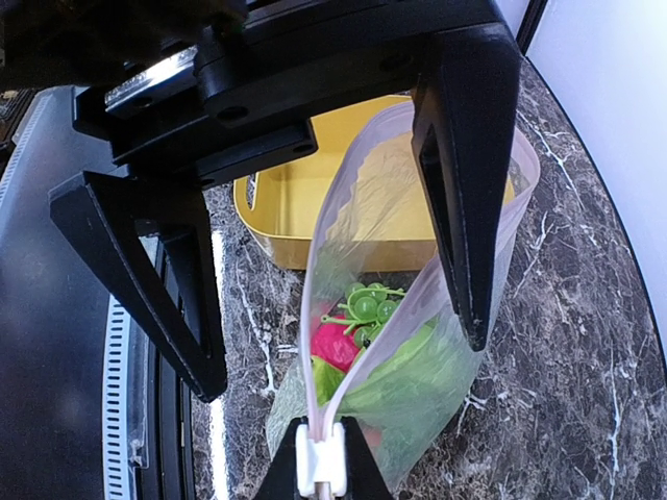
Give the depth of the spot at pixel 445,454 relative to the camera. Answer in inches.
13.8

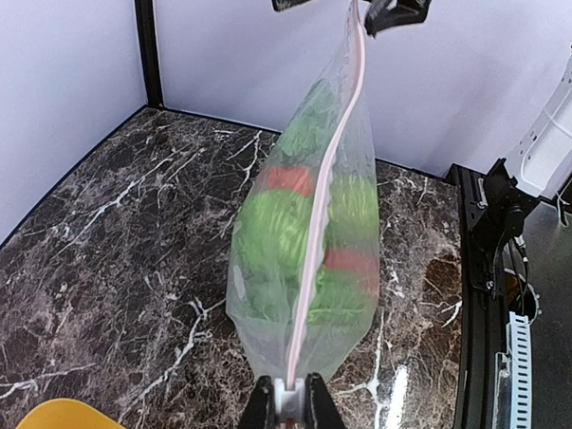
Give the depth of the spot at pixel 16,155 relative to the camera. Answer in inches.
16.2

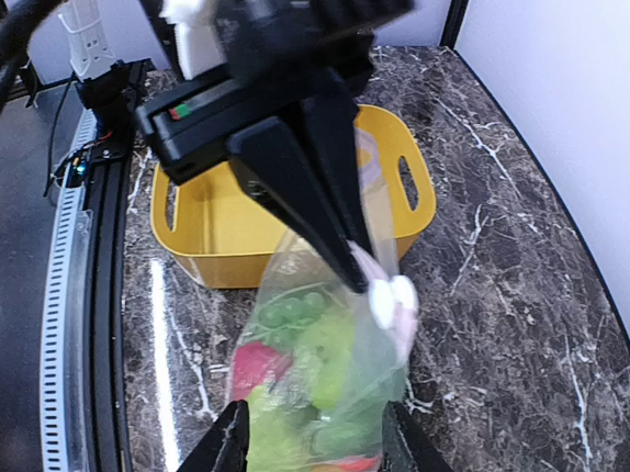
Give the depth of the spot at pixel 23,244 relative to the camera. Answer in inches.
18.5

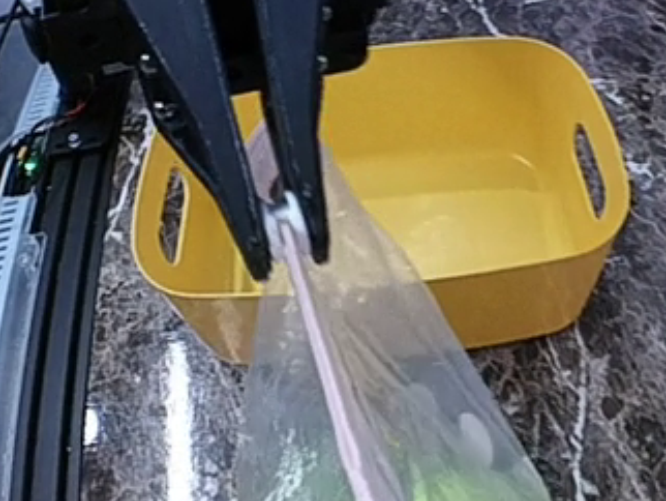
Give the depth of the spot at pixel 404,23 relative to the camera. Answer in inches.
28.3

